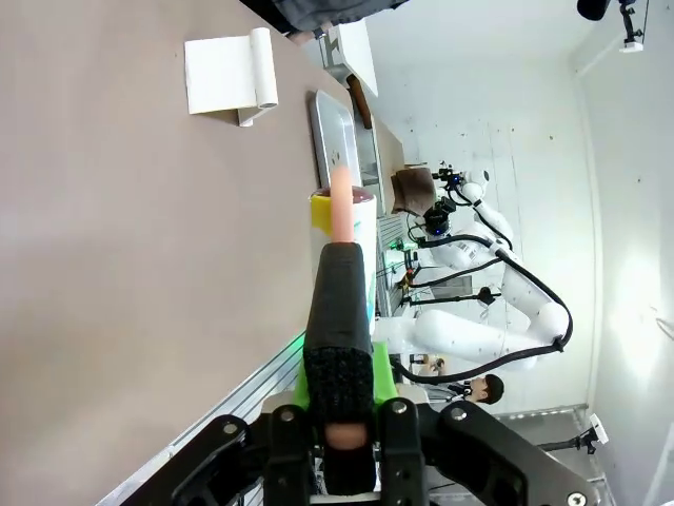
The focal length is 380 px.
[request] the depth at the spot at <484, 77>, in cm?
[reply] Roughly 349.9 cm.
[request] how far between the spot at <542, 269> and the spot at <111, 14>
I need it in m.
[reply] I get 4.100 m.
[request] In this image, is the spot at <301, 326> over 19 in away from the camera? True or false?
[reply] True.
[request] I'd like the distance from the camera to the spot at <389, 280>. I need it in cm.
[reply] Roughly 230.1 cm from the viewpoint.
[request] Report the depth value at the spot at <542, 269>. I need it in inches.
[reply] I'd say 143.3 in.
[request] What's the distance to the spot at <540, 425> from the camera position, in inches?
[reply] It's roughly 146.3 in from the lens.
